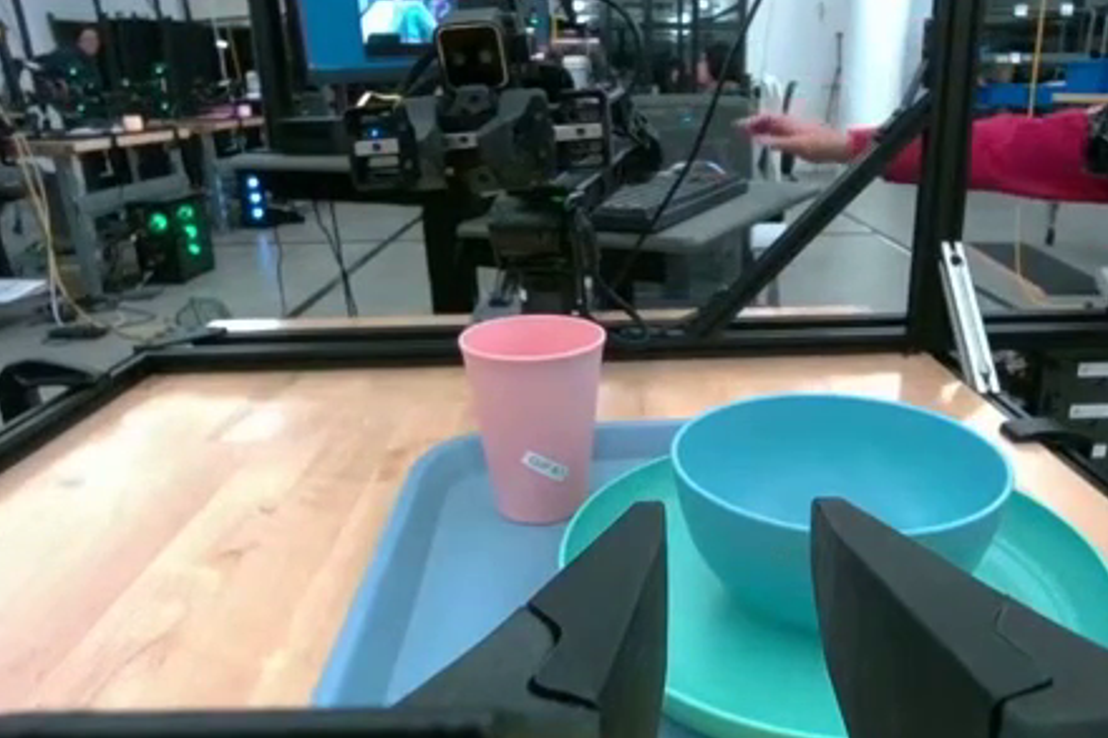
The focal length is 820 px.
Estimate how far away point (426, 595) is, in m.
0.411
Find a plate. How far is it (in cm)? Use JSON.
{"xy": [746, 668], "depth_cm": 35.2}
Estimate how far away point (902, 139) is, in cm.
73.3
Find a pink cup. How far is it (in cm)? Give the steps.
Location: (540, 464)
Edges: (531, 316), (531, 522)
Apparent size = 522 - 316 = 206 px
Actual size ≈ 12.5 cm
Depth = focal length * actual size / apparent size = 820 * 12.5 / 206 = 49.8 cm
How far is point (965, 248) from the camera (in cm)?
75.7
